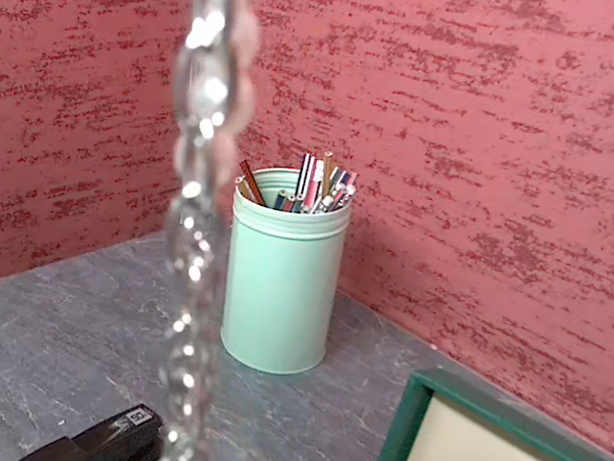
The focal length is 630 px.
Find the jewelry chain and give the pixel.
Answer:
[208, 62]

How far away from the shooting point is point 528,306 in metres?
0.662

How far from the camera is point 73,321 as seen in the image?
2.049 ft

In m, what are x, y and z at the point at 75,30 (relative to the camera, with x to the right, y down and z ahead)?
(-0.275, -0.221, 0.704)

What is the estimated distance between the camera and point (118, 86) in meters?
0.777

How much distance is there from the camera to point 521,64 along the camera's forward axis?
61.2cm

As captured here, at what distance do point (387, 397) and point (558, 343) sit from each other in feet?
0.537

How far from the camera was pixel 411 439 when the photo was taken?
308mm

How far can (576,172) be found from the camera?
60.5cm

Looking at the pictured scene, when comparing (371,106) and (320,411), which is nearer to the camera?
(320,411)

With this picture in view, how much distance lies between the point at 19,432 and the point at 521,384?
0.480 metres

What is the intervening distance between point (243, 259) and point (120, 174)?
328 mm

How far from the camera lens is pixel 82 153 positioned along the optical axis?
0.773 metres

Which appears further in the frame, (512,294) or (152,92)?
(152,92)

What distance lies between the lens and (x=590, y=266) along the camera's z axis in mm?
618

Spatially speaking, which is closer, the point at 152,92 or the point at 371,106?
the point at 371,106

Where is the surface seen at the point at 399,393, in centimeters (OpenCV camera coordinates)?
(7.7, 14.1, 62.5)

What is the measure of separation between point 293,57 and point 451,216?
25.7 cm
